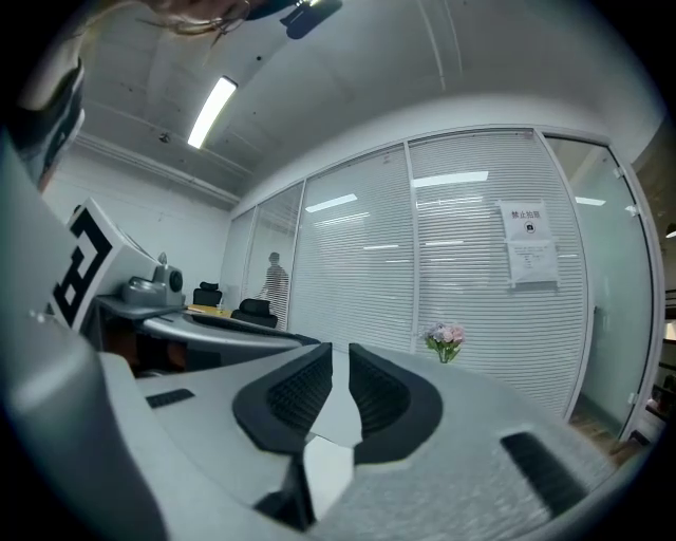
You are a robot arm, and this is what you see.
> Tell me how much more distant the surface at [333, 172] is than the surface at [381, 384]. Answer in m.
1.360
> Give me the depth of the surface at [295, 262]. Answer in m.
1.504
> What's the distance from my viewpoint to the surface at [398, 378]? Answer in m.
0.061
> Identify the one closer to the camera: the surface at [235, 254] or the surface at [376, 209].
surface at [376, 209]
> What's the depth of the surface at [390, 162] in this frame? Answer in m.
1.101
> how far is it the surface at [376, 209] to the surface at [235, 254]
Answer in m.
2.513
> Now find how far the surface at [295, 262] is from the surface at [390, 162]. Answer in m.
1.214
